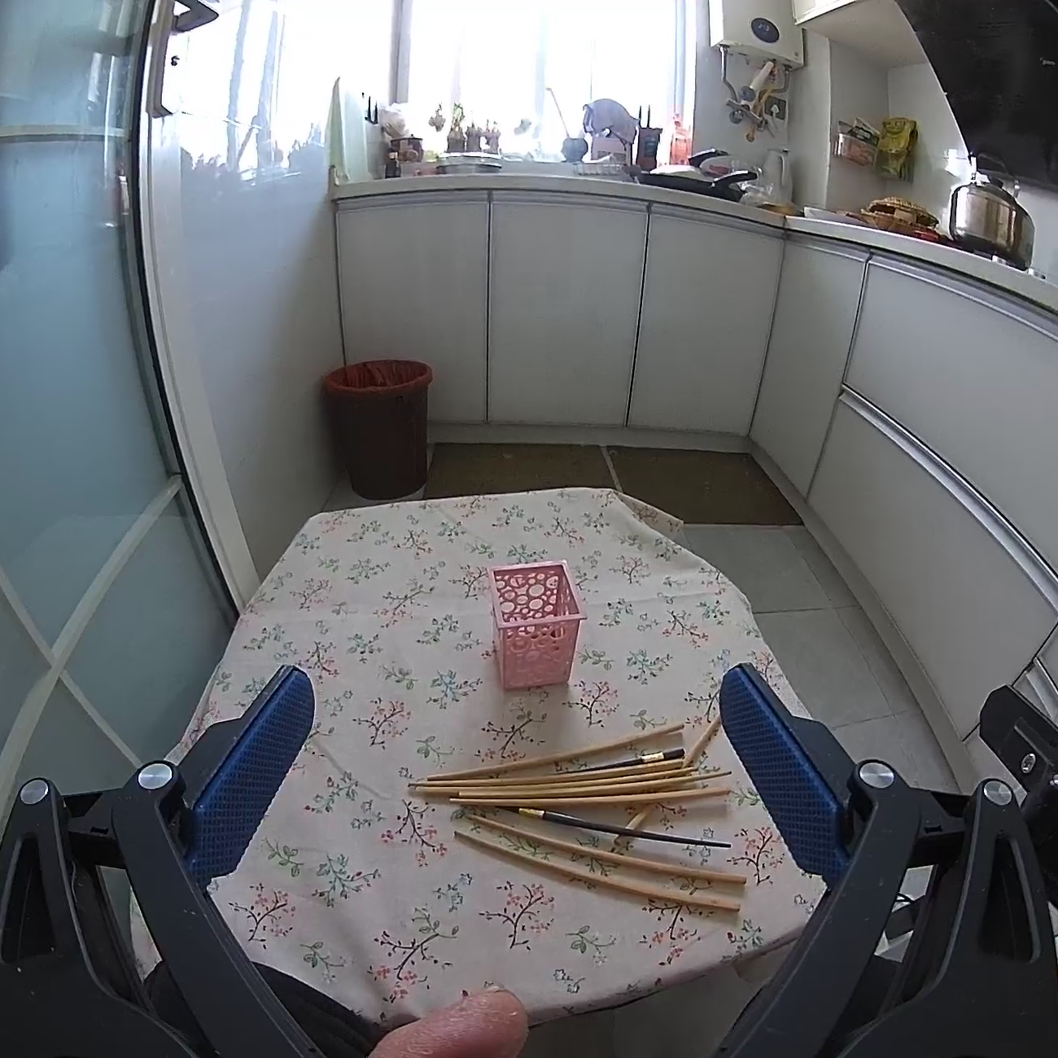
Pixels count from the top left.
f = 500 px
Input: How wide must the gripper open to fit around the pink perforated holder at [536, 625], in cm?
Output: 7.6
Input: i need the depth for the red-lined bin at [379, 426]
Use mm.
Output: 1101
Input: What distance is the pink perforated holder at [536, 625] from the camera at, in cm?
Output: 42.0
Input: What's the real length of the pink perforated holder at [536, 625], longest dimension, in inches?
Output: 4.9
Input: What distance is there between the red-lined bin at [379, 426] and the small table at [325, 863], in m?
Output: 0.951
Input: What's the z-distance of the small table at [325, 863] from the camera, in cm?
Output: 31.3
